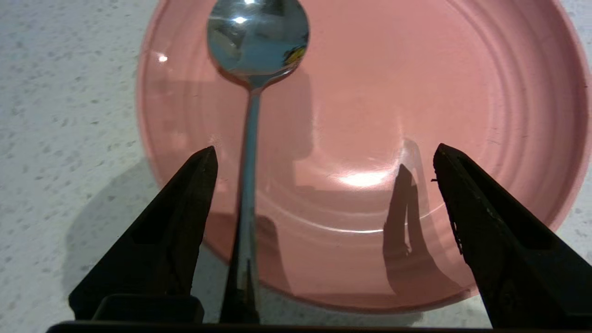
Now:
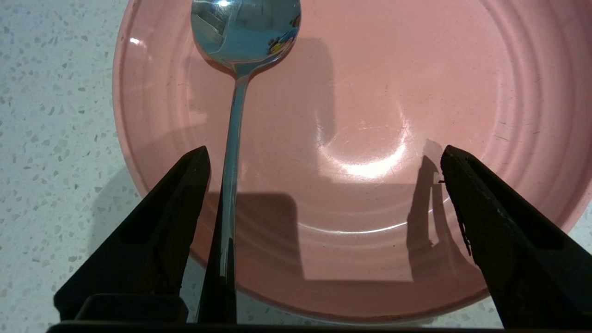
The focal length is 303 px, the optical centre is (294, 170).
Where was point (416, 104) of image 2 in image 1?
[415, 113]
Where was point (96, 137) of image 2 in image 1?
[109, 147]
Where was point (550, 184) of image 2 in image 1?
[540, 182]
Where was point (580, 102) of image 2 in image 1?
[560, 109]
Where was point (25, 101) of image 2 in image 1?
[38, 114]
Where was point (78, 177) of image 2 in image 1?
[91, 186]
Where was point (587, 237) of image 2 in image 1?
[574, 234]
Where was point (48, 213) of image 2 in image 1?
[59, 223]
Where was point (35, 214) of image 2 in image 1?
[46, 224]
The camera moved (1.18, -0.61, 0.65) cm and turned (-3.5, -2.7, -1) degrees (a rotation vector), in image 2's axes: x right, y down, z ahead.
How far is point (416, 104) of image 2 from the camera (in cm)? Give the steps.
In image 1: (415, 113)
Lens distortion: small
Corrected for the turn = (415, 113) rotated by (3.5, 2.7, 1) degrees = (435, 95)
Disparity in x = 435 - 416 = 19 px
Pixels from centre = 435 - 294 = 141 px
Depth = (focal length * move right - pixels from centre * move ahead) / disparity = (303 * 1.18 - 141 * 0.65) / 19 = (357.54 - 91.65) / 19 = 265.89 / 19 = 14.0 cm
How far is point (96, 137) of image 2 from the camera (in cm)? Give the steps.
In image 1: (109, 147)
Lens distortion: small
Corrected for the turn = (109, 147) rotated by (3.5, 2.7, 1) degrees = (127, 126)
Disparity in x = 127 - 96 = 31 px
Pixels from centre = 127 - 294 = -167 px
Depth = (focal length * move right - pixels from centre * move ahead) / disparity = (303 * 1.18 - (-167) * 0.65) / 31 = (357.54 - (-108.55)) / 31 = 466.09 / 31 = 15.0 cm
